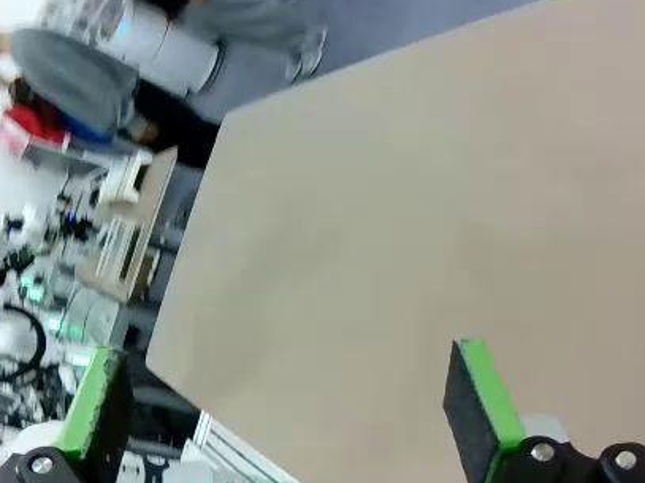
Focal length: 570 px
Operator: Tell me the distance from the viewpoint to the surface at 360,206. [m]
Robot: 0.751 m.
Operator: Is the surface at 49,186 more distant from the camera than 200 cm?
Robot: Yep.
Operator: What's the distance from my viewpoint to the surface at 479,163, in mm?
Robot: 601 mm.
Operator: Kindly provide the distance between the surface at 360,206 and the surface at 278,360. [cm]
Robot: 24.2 cm.
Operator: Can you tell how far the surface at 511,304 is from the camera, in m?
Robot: 0.511 m.
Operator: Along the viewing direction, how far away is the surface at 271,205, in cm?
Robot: 95.7 cm.
